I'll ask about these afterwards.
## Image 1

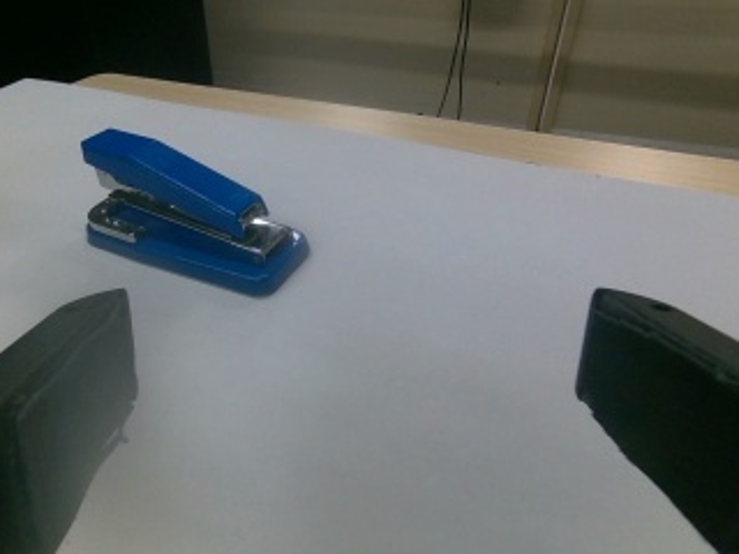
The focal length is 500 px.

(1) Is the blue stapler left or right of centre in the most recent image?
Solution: left
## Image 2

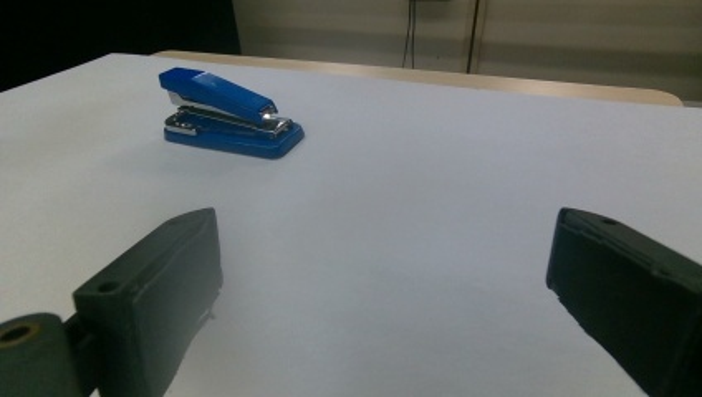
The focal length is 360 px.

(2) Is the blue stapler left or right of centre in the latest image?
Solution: left
